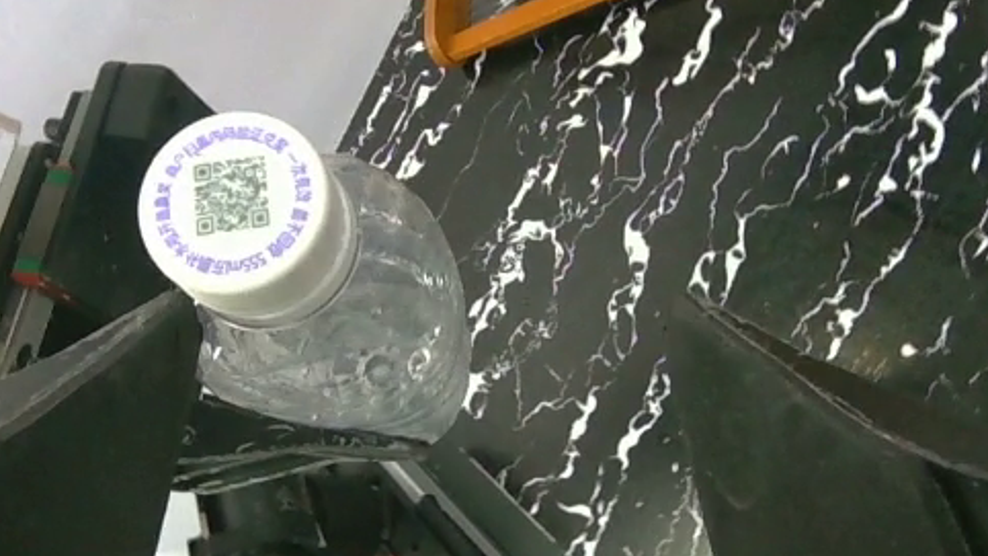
Which side of the jaws is the bottle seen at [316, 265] on in the picture, left or right? left
From the white cap seen at [249, 224] to the bottle seen at [316, 265]: what is the 3D move in camera-relative left/right, up/down and forward/back? 0.9 centimetres right, 0.6 centimetres down, 0.5 centimetres forward
